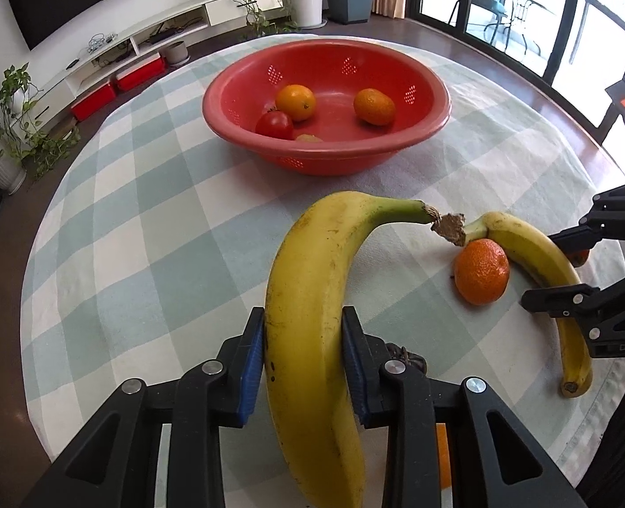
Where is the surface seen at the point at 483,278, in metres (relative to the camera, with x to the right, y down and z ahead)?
(0.096, 0.014, 0.132)

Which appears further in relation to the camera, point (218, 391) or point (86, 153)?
point (86, 153)

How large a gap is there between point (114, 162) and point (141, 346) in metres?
0.214

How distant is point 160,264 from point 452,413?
0.190 meters

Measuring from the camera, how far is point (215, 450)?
53 millimetres

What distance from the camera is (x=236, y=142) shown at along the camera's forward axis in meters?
0.149

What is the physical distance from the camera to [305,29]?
1484mm

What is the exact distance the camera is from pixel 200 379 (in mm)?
70

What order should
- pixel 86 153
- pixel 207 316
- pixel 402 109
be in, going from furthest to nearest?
pixel 86 153 > pixel 402 109 > pixel 207 316

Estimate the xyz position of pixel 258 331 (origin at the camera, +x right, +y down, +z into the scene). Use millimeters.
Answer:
(-20, 30, 101)

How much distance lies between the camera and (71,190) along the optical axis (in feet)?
0.726

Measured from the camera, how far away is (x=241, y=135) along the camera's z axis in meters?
0.149

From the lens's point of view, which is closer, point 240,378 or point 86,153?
point 240,378

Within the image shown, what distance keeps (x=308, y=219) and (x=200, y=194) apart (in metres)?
0.123

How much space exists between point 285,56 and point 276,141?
0.159 metres

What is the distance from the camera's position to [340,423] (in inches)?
3.60

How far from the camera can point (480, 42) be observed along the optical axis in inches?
52.56

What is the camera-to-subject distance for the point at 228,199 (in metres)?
0.198

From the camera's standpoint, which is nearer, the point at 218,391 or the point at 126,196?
the point at 218,391

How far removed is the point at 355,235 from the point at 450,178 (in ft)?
0.435

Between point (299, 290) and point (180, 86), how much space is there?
367 millimetres

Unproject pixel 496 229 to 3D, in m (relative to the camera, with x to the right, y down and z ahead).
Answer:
(0.122, -0.015, 0.150)

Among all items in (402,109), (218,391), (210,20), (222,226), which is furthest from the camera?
(210,20)
